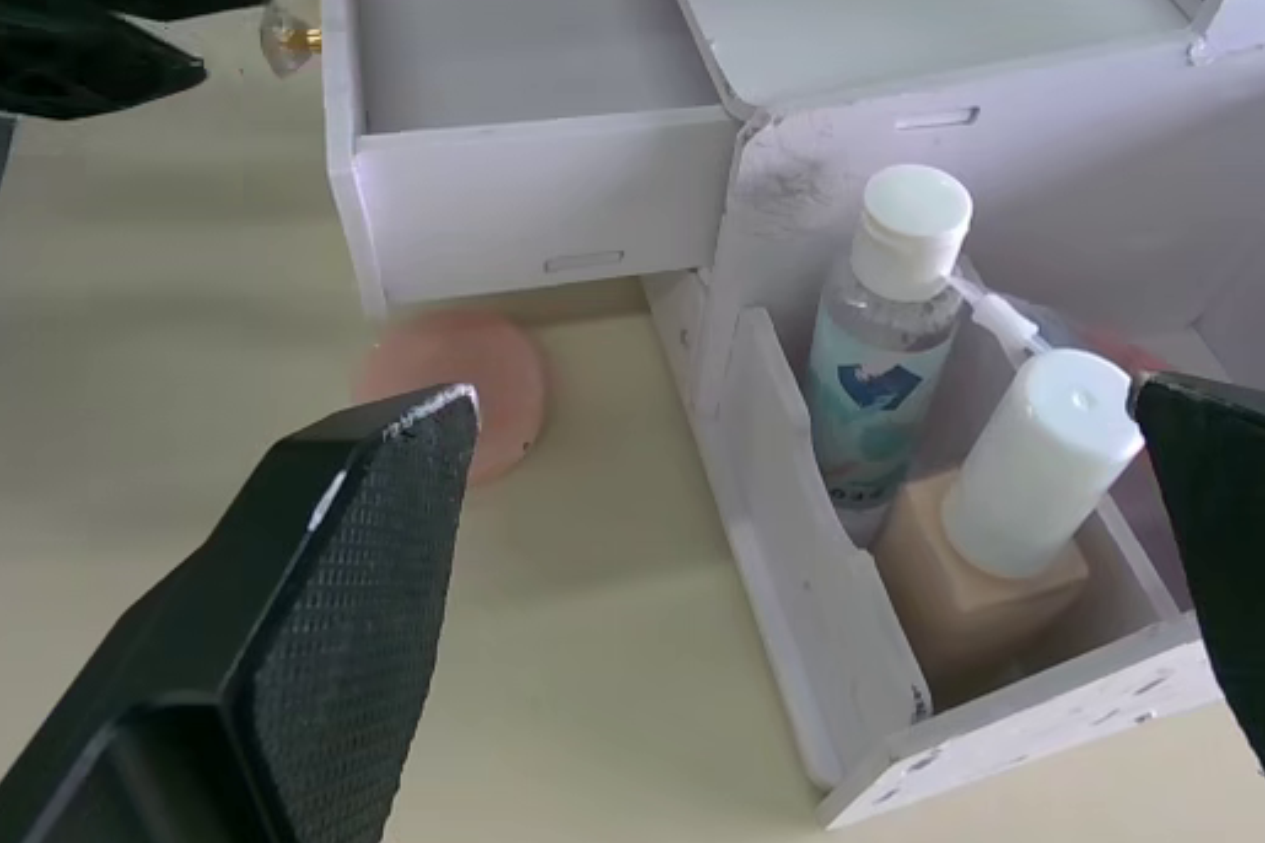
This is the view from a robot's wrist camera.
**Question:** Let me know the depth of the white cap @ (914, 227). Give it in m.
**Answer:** Approximately 0.193 m.

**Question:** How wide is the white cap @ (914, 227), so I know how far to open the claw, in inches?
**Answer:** Maybe 0.8 in.

